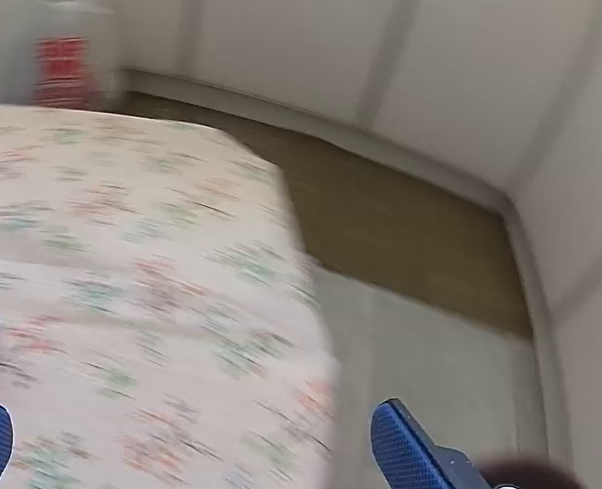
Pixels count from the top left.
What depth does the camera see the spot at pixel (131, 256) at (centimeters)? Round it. around 33 cm
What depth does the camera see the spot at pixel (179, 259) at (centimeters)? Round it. around 34 cm
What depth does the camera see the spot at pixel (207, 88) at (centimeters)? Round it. around 94 cm
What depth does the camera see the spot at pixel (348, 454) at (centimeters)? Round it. around 54 cm
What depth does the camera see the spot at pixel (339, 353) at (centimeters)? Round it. around 64 cm
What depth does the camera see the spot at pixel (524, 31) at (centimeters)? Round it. around 74 cm
